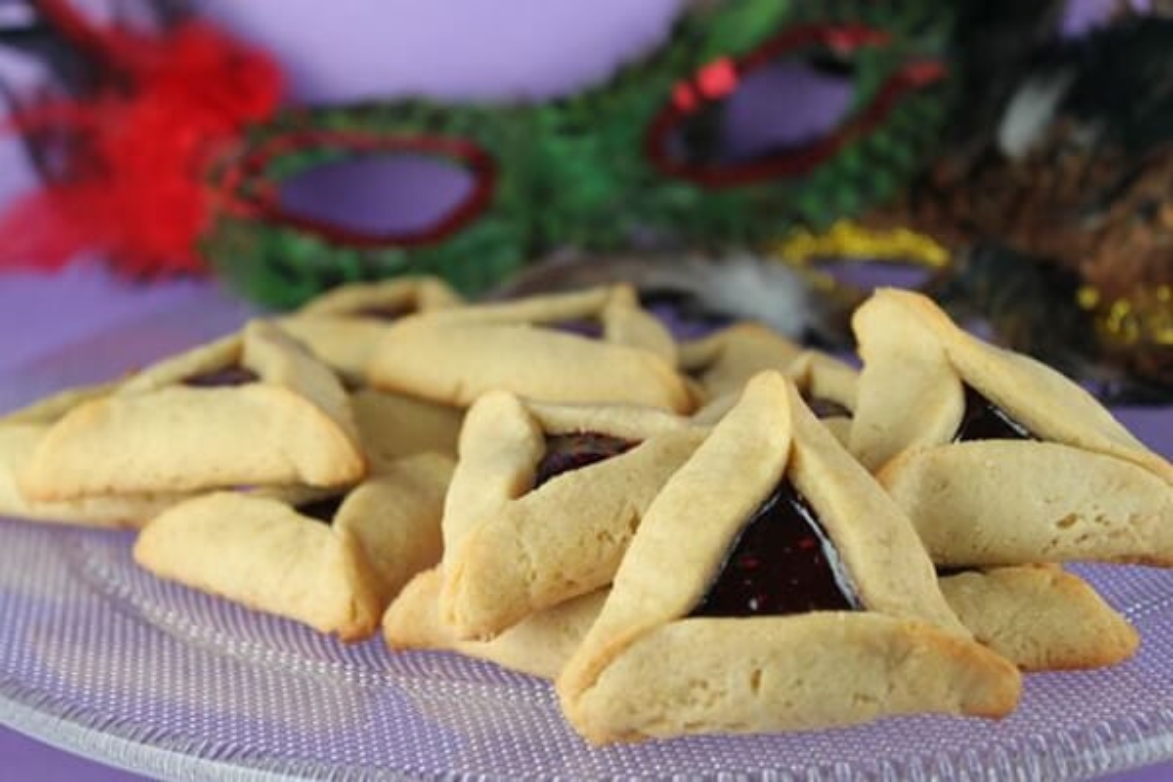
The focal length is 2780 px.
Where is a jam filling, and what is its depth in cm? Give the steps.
Location: (781, 565)
Endpoints: (691, 614), (829, 540)
Size in pixels = sqrt((829 - 691)^2 + (614 - 540)^2) = 157 px
True size ≈ 2.0 cm
Distance from the camera = focal length * true size / size in pixels = 2780 * 2.0 / 157 = 35.4 cm
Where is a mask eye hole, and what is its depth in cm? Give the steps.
Location: (771, 100)
Endpoints: (646, 151), (935, 61)
Size in pixels = sqrt((935 - 646)^2 + (151 - 61)^2) = 303 px
True size ≈ 6.6 cm
Distance from the camera = focal length * true size / size in pixels = 2780 * 6.6 / 303 = 60.6 cm
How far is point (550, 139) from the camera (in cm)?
58.3
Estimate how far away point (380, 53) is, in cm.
58.0
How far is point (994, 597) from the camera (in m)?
0.374
